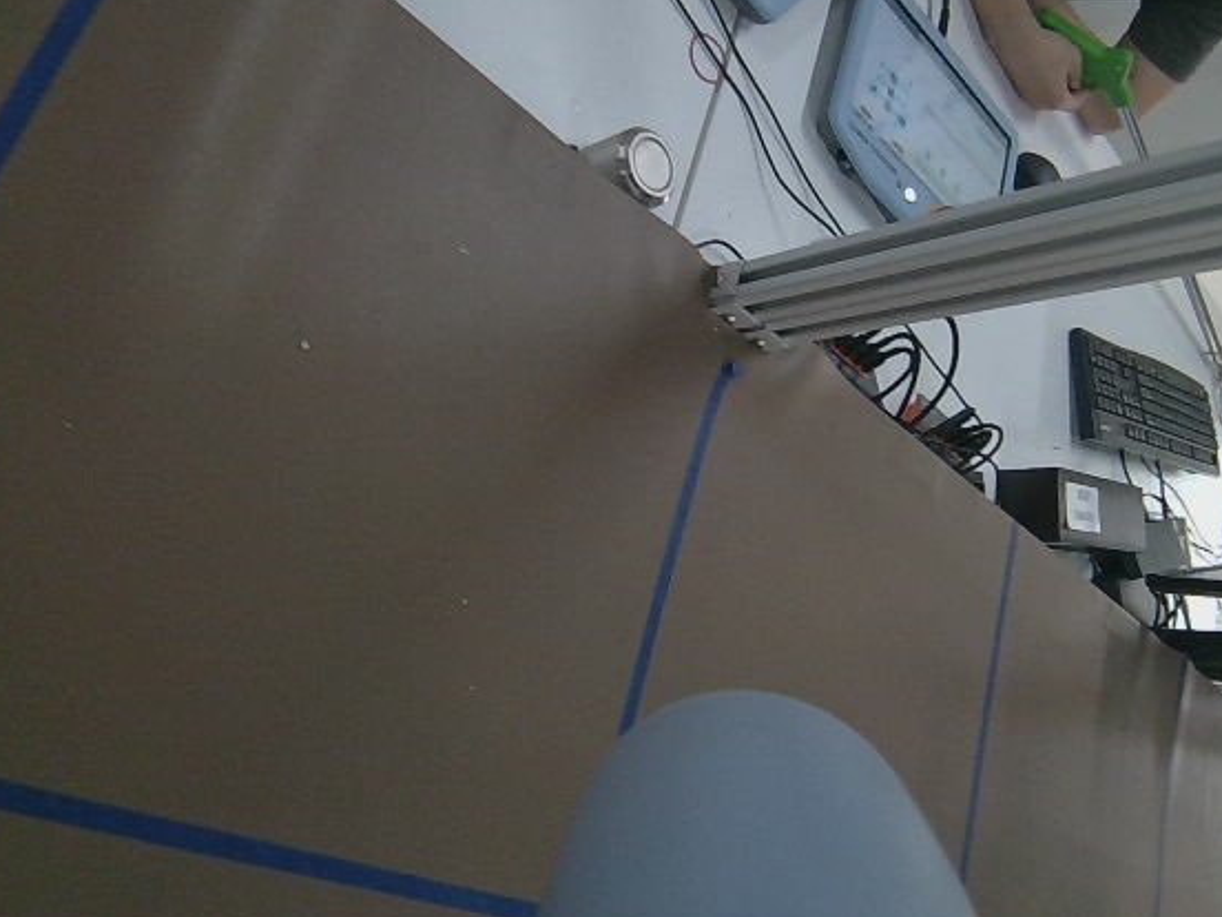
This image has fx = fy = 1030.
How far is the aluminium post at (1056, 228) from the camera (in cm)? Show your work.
Real span ≈ 5.9 cm
Edges: (1046, 186), (1073, 294)
Span in the image = √((1073 − 1046)² + (294 − 186)²) = 111 px
Depth = focal length × real span / span in the image = 1030 × 5.9 / 111 = 54.7 cm
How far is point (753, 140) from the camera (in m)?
0.901
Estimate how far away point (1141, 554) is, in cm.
124.1
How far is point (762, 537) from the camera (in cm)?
69.9
